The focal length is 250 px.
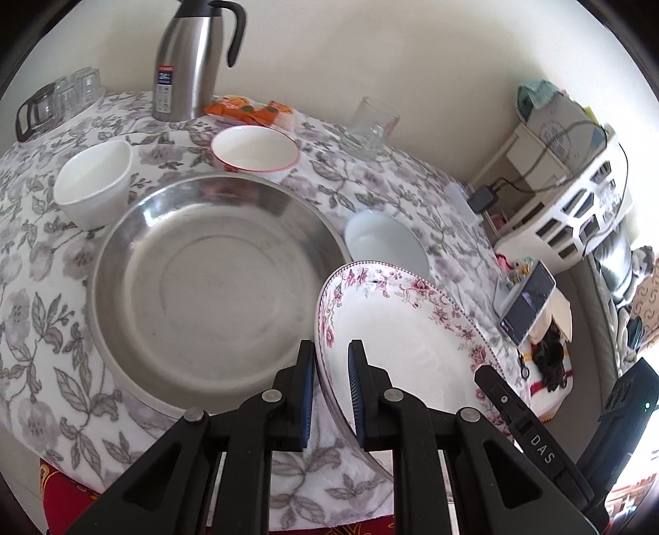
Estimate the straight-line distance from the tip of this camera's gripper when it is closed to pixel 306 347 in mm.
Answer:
21

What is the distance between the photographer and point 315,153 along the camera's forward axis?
407 millimetres

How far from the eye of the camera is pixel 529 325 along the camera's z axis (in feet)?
1.18

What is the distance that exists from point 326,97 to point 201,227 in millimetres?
474

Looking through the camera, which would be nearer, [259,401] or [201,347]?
[259,401]

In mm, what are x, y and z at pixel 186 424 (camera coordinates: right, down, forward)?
(-44, 44, 61)

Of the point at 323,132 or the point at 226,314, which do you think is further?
the point at 323,132

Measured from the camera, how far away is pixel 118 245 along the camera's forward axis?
166 millimetres

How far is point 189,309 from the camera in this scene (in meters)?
0.19

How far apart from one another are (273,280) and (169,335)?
0.11 m

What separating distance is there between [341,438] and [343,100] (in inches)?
25.49

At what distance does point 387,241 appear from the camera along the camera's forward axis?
318 millimetres

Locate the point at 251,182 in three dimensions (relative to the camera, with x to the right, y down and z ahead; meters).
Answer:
(-0.081, -0.107, 0.243)

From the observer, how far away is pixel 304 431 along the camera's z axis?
7.0 centimetres

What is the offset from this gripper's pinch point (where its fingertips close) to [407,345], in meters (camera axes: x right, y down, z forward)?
(0.061, 0.014, 0.056)

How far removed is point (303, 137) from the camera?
1.401ft

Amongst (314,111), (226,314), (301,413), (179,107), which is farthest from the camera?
(314,111)

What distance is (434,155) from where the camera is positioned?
611mm

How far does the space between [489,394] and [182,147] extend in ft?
1.55

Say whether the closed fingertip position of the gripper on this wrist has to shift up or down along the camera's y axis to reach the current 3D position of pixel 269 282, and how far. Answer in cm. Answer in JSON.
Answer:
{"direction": "up", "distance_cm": 3.6}

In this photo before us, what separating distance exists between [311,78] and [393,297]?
53.9 cm

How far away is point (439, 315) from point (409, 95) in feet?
1.83

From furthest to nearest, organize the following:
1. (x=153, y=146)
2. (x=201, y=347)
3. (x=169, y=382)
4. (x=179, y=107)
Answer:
1. (x=179, y=107)
2. (x=153, y=146)
3. (x=201, y=347)
4. (x=169, y=382)

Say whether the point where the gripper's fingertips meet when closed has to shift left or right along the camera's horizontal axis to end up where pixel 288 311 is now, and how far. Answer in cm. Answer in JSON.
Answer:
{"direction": "left", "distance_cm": 3.6}

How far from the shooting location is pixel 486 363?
0.19m

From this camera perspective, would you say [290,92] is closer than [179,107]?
No

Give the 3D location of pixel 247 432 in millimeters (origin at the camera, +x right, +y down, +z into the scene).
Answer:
(-23, 42, 60)
